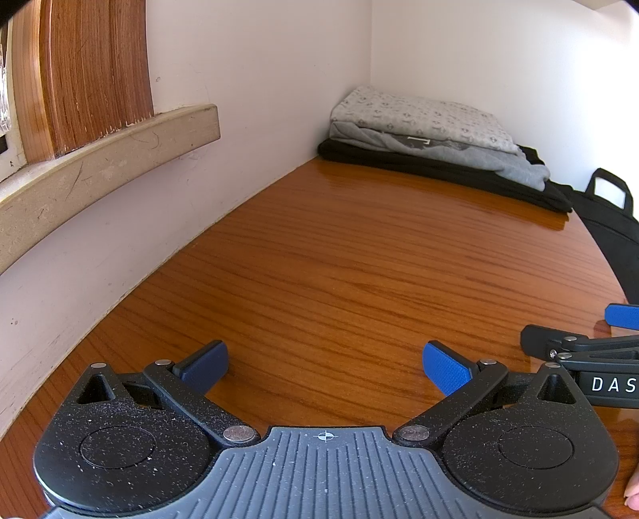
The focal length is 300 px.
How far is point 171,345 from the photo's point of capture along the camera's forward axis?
0.159 m

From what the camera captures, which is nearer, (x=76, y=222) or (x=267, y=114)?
(x=76, y=222)

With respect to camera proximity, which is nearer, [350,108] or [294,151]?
[294,151]

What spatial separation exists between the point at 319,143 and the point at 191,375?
0.396m

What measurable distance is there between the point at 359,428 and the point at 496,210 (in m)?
0.330

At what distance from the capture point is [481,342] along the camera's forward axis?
16.3cm

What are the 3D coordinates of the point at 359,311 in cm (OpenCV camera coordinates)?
(1.9, 2.3, 18.5)

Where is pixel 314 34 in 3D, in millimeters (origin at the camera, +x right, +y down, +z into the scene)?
(-18, -339, 324)

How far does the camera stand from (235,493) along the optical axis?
0.042 meters

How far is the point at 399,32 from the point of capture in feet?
1.637

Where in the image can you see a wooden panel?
(88, 72)

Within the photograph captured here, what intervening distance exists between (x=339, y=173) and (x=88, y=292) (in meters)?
0.315

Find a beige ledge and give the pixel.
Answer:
(104, 159)

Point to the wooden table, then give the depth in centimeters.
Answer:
(339, 259), 22.7 centimeters

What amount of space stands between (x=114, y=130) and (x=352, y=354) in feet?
0.650

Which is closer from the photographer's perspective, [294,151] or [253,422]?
[253,422]

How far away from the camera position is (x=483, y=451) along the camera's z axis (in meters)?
0.049

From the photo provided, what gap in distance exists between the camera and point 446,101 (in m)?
0.559

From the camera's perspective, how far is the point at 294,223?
270mm

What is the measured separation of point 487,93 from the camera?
0.516m
